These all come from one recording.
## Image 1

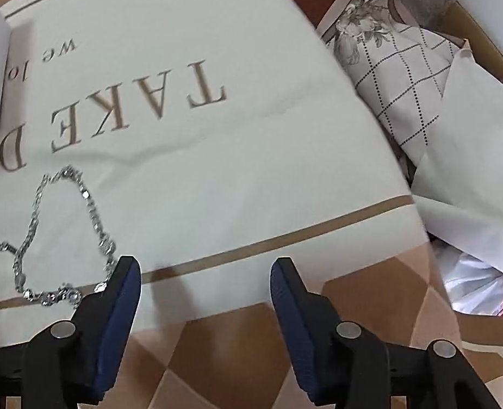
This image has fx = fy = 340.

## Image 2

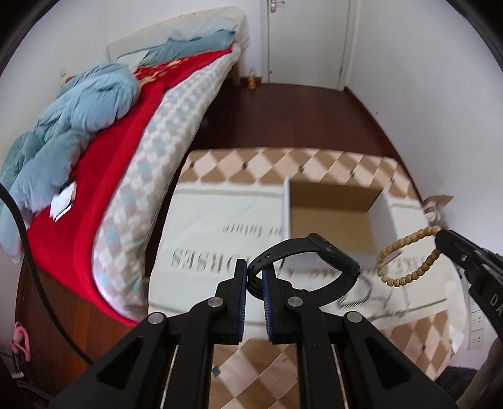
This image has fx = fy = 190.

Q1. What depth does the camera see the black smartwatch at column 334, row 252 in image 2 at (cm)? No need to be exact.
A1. 12 cm

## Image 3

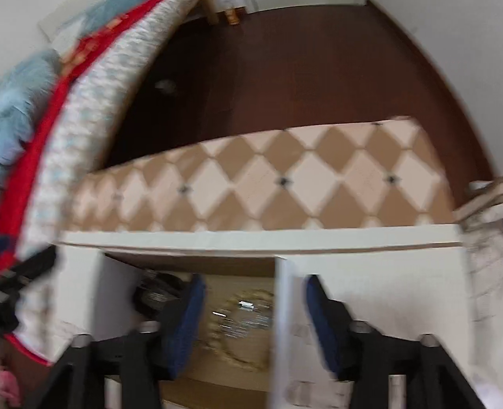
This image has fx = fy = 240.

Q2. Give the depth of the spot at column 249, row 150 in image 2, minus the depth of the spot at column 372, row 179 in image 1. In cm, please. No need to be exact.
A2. 28 cm

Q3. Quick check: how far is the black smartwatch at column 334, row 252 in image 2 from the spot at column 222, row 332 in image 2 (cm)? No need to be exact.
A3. 8 cm

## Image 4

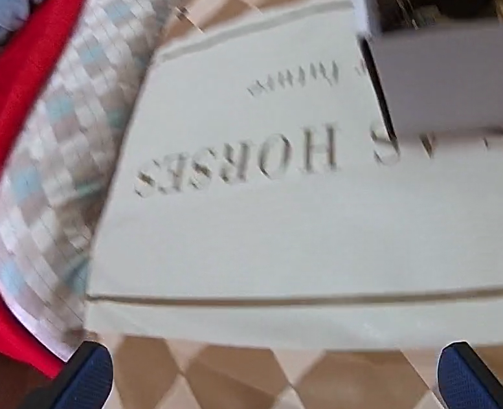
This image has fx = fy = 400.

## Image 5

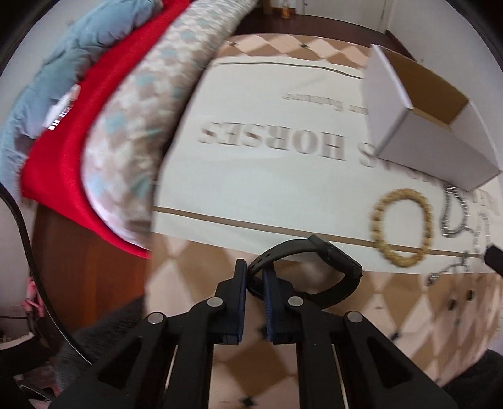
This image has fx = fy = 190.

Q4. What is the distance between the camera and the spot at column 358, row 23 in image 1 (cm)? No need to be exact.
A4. 46 cm

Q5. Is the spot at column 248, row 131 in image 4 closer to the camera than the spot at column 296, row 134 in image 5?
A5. no

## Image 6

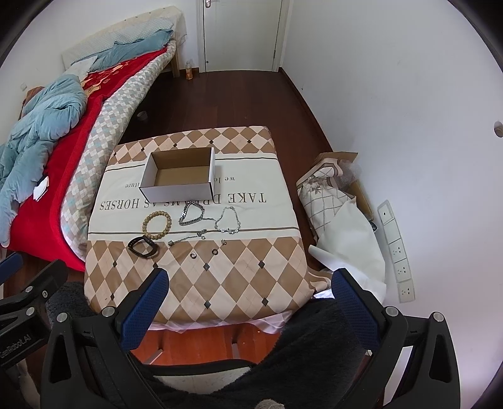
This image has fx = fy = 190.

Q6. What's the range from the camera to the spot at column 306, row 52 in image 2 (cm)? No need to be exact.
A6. 140 cm

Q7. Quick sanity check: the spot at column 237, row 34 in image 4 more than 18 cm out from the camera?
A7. yes

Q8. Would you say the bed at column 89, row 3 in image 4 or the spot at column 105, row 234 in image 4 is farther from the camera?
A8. the bed at column 89, row 3 in image 4

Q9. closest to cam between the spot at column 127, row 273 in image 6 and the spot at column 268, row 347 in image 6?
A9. the spot at column 127, row 273 in image 6

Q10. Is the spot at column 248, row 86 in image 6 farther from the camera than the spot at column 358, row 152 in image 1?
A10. yes

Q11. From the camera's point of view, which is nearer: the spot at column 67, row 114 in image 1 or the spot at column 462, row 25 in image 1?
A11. the spot at column 67, row 114 in image 1

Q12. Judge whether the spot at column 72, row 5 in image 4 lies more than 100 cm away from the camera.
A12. no

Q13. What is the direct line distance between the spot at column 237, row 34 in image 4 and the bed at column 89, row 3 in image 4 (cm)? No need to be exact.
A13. 32 cm

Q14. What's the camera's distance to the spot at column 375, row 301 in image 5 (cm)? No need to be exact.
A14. 12 cm

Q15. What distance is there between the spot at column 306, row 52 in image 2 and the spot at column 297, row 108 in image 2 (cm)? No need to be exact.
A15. 79 cm

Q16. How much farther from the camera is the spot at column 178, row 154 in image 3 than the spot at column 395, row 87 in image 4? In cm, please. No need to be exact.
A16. 15 cm

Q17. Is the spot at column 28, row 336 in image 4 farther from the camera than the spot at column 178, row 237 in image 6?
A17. no

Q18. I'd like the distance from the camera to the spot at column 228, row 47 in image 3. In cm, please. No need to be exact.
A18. 127 cm

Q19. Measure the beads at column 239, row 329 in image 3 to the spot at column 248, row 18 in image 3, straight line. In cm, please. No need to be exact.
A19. 197 cm

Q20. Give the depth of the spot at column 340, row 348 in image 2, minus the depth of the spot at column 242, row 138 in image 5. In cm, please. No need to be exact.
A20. -12 cm

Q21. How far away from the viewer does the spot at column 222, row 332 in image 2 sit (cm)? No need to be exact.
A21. 7 cm

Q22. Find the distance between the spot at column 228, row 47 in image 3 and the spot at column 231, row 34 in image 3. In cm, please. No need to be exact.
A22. 21 cm

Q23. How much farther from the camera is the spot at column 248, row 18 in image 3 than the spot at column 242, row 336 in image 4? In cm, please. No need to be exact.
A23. 126 cm

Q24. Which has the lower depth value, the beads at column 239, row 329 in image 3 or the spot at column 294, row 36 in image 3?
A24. the beads at column 239, row 329 in image 3

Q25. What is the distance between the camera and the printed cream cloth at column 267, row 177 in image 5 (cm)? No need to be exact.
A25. 16 cm

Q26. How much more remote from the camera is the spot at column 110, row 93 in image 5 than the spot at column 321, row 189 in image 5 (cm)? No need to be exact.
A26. 4 cm

